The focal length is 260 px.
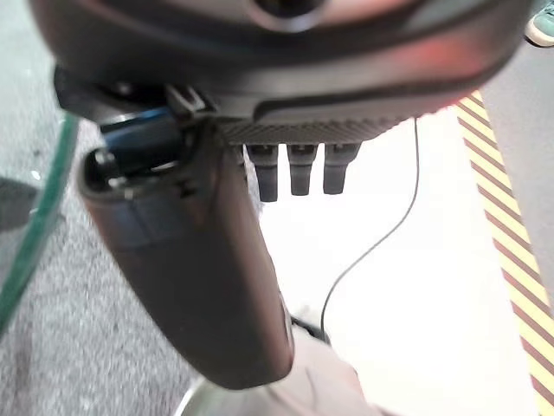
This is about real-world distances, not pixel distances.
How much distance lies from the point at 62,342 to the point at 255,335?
48.5 centimetres

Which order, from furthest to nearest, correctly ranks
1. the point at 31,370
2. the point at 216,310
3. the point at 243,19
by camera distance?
the point at 31,370
the point at 216,310
the point at 243,19

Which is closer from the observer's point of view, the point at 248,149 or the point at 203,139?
the point at 203,139

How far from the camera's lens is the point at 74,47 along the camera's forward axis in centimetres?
4.2

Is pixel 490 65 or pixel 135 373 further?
pixel 135 373

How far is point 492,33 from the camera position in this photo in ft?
0.136

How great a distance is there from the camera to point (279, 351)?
0.082 meters

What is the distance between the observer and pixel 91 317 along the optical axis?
41.4 cm

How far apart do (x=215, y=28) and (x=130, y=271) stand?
46mm

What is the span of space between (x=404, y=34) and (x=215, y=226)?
4.7 cm

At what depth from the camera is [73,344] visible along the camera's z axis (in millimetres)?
399

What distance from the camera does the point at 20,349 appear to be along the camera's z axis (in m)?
0.393

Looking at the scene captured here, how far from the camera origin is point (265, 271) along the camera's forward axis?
7.1 cm

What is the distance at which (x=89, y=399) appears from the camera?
1.225ft

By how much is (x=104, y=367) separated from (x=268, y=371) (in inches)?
17.17

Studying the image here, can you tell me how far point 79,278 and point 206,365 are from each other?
48.0 centimetres

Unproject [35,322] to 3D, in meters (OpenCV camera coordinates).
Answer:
(-0.375, 0.167, 0.407)

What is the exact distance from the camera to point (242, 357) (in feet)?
0.238

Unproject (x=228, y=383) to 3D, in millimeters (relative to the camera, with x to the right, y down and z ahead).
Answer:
(-14, 49, 77)

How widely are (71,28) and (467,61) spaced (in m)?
0.065

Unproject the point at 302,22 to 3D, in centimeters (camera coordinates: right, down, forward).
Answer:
(0.4, -3.0, 4.1)

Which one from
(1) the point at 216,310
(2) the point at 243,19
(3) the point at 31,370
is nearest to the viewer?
(2) the point at 243,19

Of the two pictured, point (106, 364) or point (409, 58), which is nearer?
point (409, 58)
